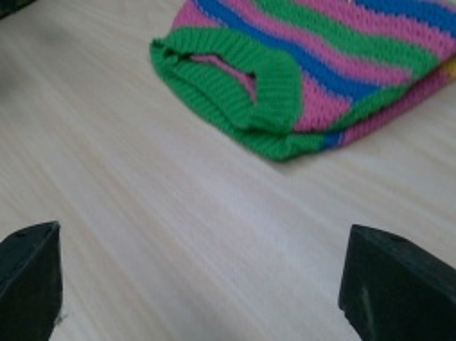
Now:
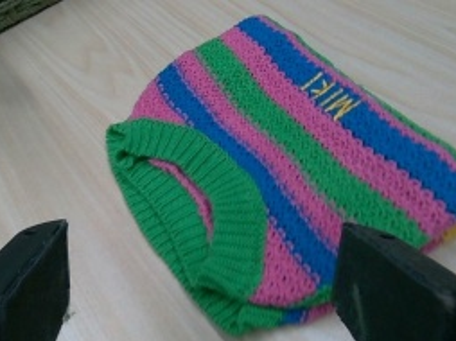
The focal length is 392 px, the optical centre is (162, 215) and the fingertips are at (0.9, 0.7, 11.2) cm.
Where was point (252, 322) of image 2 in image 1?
[298, 143]
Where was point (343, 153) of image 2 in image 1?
[359, 22]
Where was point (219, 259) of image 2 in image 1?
[265, 102]
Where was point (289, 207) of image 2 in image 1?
[319, 63]
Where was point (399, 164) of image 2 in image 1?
[408, 15]
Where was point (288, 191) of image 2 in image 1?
[315, 54]
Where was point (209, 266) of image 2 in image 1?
[256, 108]
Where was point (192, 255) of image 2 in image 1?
[239, 113]
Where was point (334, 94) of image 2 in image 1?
out of view
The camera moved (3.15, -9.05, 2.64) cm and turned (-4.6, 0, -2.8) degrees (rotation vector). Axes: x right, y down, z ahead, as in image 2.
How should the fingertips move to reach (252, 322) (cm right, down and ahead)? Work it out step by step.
Same point in image 1: (298, 143)
Lens distortion: small
With the camera's turn undone = (298, 143) rotated by (4.6, 0, 2.8) degrees = (305, 117)
Parallax in y = 117 - 322 = -205 px
Pixels from centre = 117 - 215 = -98 px
Depth = (focal length * move down - pixels from centre * move ahead) / parallax = (392 * (-9.05) - (-98) * 2.64) / (-205) = (-3547.6 - (-258.72)) / (-205) = -3288.88 / (-205) = 16.0 cm
Right of the camera = (x - centre x) * depth / focal length = (252 - 162) * 16.0 / 392 = 3.7 cm
Down from the camera = (y - centre y) * depth / focal length = (322 - 215) * 16.0 / 392 = 4.4 cm
Offset = (right, down, depth) - fingertips = (3.7, 4.4, 16.0) - (0.9, 0.7, 11.2) = (2.8, 3.7, 4.8) cm
Would closing now pinch that exact spot? no
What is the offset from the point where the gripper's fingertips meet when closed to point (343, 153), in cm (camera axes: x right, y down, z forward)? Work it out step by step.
Same point in image 1: (359, 22)
Lens distortion: small
With the camera's turn undone = (359, 22) rotated by (4.6, 0, 2.8) degrees = (378, -8)
Parallax in y = -8 - 153 = -161 px
Pixels from centre = -8 - 215 = -223 px
Depth = (focal length * move down - pixels from centre * move ahead) / parallax = (392 * (-9.05) - (-223) * 2.64) / (-161) = (-3547.6 - (-588.72)) / (-161) = -2958.88 / (-161) = 18.4 cm
Right of the camera = (x - centre x) * depth / focal length = (343 - 162) * 18.4 / 392 = 8.5 cm
Down from the camera = (y - centre y) * depth / focal length = (153 - 215) * 18.4 / 392 = -2.9 cm
Offset = (right, down, depth) - fingertips = (8.5, -2.9, 18.4) - (0.9, 0.7, 11.2) = (7.6, -3.6, 7.2) cm
Would closing now pinch that exact spot? no
